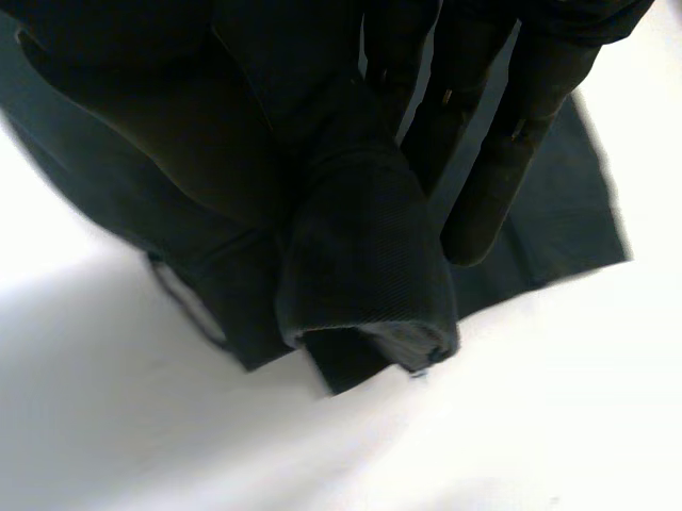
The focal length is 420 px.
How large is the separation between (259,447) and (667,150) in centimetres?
46.9

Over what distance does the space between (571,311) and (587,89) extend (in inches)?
8.93

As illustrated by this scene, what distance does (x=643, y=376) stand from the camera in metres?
0.30

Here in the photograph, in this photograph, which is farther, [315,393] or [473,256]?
[315,393]

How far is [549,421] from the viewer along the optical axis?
250 millimetres

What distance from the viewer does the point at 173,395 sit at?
187 mm

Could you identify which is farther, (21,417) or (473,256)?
(21,417)

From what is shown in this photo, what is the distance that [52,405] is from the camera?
17.7 cm

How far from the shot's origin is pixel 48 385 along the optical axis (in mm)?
178

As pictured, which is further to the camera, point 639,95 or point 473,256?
point 639,95

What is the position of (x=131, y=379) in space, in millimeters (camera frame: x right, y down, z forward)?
(-91, 56, 184)

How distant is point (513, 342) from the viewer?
25.7 centimetres

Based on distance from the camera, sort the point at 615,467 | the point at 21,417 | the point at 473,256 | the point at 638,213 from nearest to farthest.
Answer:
the point at 473,256 < the point at 21,417 < the point at 615,467 < the point at 638,213

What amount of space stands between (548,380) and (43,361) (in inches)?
10.71

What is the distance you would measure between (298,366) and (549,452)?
16.0cm

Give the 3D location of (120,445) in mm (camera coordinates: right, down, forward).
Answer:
(-93, 83, 179)

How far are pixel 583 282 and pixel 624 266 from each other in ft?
0.18

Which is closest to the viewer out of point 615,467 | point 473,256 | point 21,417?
point 473,256

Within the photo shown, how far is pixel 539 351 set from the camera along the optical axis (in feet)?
0.86

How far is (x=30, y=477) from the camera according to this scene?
0.17 meters

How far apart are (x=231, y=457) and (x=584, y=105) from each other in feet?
1.30

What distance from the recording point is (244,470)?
7.27 inches

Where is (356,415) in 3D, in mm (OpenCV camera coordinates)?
(9, 80, 204)
